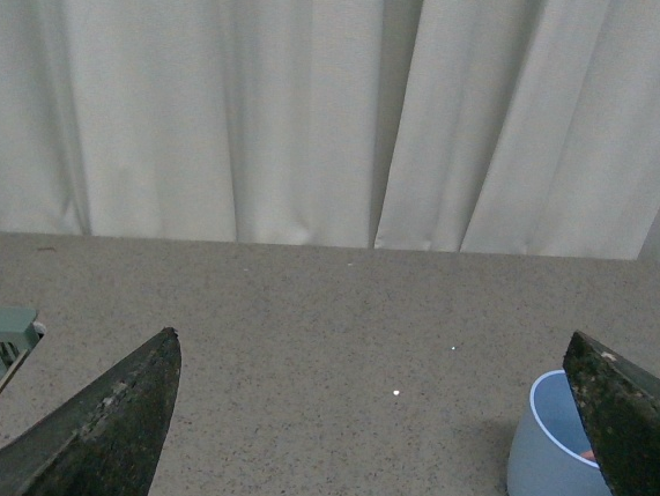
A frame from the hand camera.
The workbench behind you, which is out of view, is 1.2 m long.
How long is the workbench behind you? 1.2 m
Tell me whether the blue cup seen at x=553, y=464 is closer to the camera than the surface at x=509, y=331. Yes.
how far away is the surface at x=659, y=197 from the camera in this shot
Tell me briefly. That's 623 millimeters.
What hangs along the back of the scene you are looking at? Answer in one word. Curtain
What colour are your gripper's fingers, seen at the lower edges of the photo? Mostly black
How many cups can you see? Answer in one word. One
